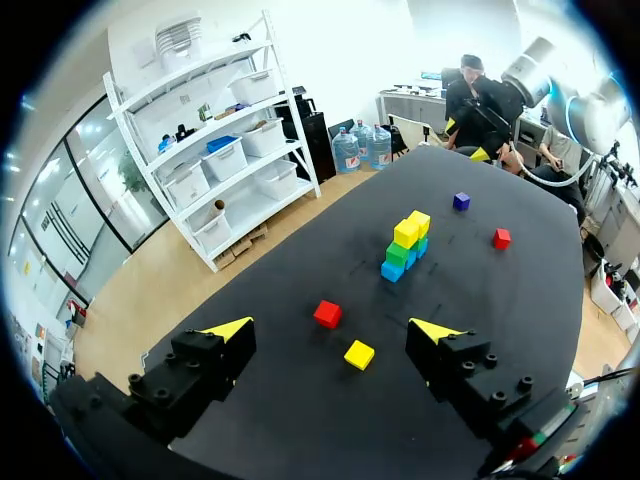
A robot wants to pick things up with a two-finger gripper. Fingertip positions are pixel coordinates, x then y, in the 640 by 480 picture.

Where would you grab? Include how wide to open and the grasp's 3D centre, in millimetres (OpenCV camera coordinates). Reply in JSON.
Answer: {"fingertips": [[383, 243], [432, 233]], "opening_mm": 90, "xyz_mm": [132, -10, 334]}

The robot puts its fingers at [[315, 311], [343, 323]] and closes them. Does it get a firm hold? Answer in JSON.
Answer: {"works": true}

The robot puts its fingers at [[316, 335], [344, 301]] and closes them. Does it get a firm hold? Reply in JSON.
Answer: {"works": true}

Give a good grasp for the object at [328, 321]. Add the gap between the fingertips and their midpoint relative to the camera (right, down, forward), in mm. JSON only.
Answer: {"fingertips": [[313, 325], [343, 306]], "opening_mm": 56, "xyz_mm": [-1, 115, 325]}

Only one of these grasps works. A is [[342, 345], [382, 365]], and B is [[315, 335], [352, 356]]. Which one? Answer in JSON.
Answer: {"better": "A", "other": "finger_hits_object"}

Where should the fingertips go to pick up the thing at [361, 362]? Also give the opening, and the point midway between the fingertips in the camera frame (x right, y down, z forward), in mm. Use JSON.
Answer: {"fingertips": [[345, 348], [375, 366]], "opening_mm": 53, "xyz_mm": [44, 161, 268]}

